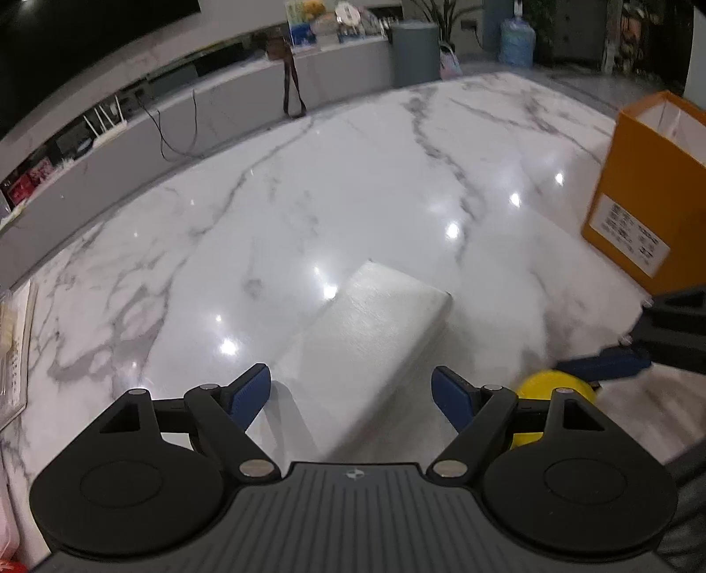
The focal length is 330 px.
Range to the marble table near (309,199)?
Answer: 11.6 inches.
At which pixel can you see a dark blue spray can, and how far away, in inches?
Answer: No dark blue spray can visible.
